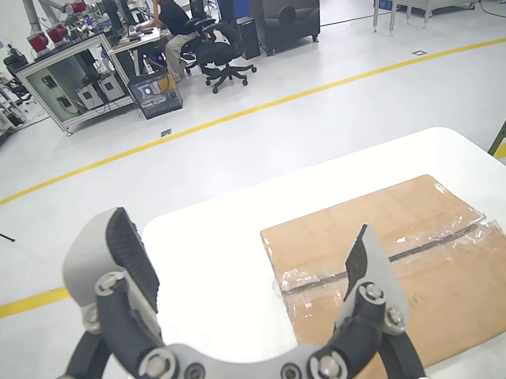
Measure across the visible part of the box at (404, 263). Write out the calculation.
Physical span ~ 24.5 cm
Endpoints: (379, 190), (439, 361)
Span in the image = sqrt((439 - 379)**2 + (361 - 190)**2) = 181 px
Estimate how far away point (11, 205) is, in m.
2.220
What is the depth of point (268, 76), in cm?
276.4
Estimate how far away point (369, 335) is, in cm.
7.0
